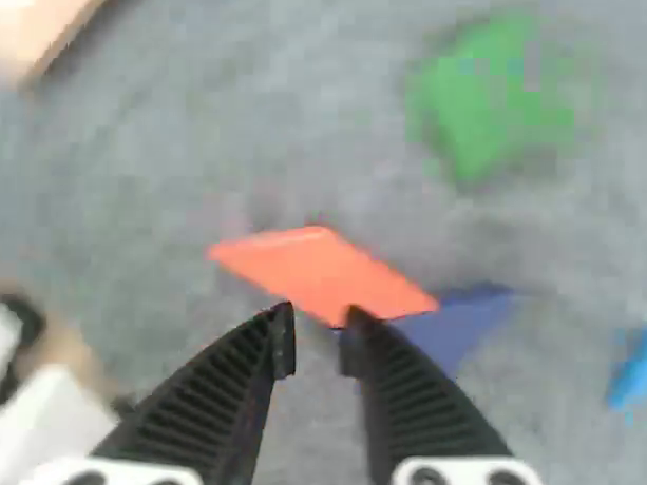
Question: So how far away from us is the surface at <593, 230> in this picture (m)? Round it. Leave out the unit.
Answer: 0.18

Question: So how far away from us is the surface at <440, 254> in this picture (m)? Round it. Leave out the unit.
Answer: 0.17

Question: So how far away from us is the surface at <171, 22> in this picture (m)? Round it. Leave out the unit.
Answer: 0.13

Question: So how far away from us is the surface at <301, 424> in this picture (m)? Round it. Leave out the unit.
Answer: 0.19

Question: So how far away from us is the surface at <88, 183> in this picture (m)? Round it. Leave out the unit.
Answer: 0.14

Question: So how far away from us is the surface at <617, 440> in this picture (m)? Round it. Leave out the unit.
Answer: 0.23

